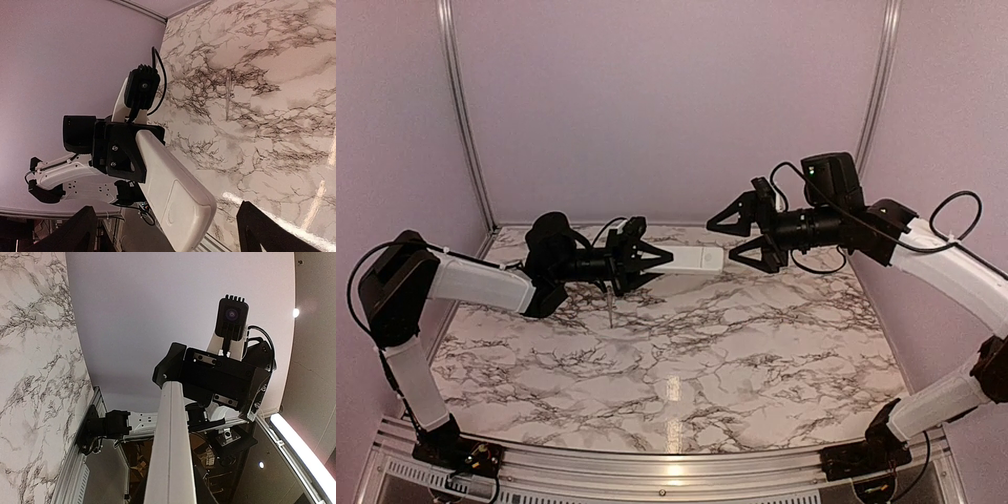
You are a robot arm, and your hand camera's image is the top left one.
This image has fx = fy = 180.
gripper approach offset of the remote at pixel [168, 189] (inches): 1.3
